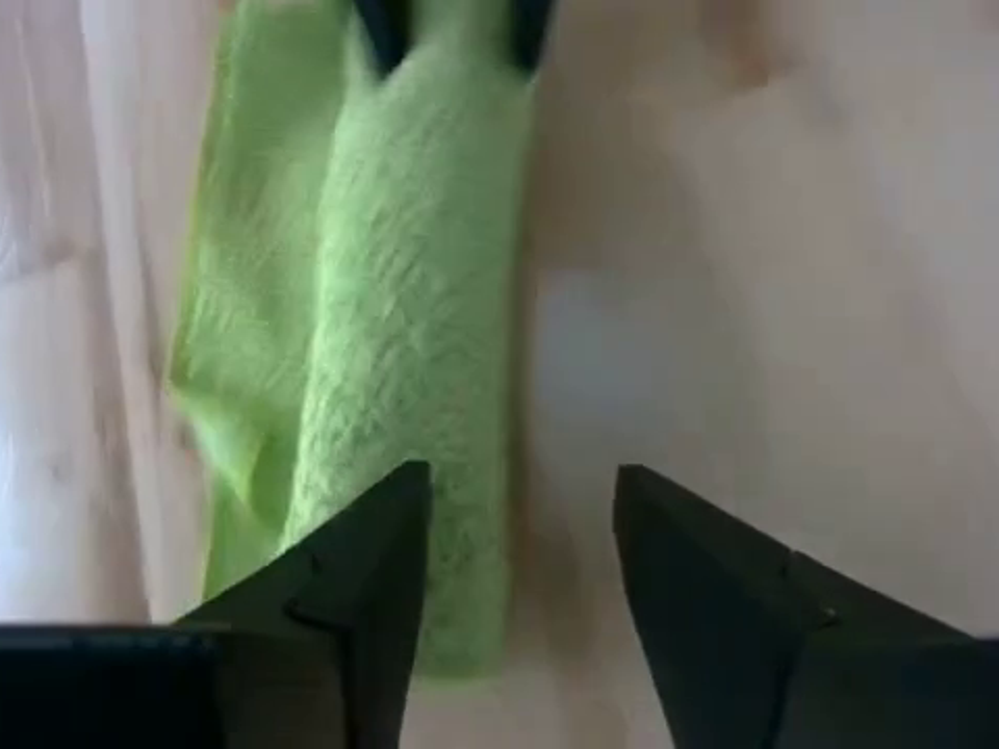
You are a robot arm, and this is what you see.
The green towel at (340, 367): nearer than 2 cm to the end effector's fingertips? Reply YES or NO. NO
